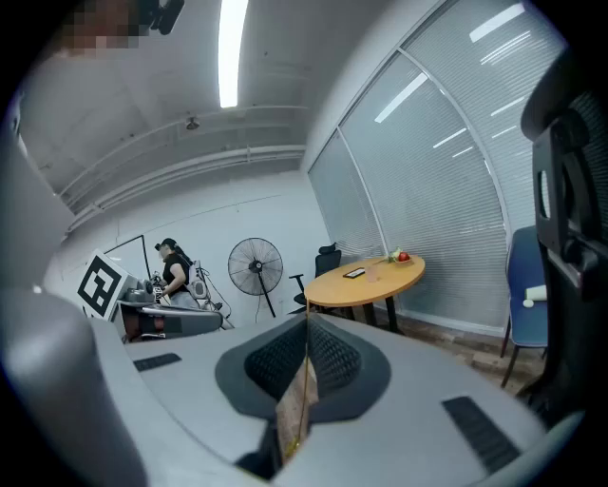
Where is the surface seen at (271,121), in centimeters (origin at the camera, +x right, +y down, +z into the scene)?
(-59.7, -210.4, 198.1)

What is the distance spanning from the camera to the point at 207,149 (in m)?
1.907

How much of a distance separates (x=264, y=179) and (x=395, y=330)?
2863 millimetres

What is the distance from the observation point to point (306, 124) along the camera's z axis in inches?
75.92

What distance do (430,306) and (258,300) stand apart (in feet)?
7.269

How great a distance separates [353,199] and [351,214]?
20.4 cm

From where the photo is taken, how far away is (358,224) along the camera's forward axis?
1718mm

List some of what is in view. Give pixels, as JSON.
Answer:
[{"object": "person standing", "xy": [173, 268]}]

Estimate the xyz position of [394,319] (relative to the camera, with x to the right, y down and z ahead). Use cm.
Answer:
(83.6, 70.8, 114.0)

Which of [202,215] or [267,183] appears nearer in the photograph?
[202,215]

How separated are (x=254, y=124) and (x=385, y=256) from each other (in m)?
2.751

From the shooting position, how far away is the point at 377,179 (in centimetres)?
126.8

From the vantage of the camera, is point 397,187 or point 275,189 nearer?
point 397,187

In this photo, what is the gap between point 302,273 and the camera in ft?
7.612

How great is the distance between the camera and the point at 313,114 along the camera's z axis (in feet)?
5.585

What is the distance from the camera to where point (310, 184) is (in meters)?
2.490

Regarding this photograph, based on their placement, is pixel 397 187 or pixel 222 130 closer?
pixel 397 187

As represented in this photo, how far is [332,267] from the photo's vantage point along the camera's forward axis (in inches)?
80.86
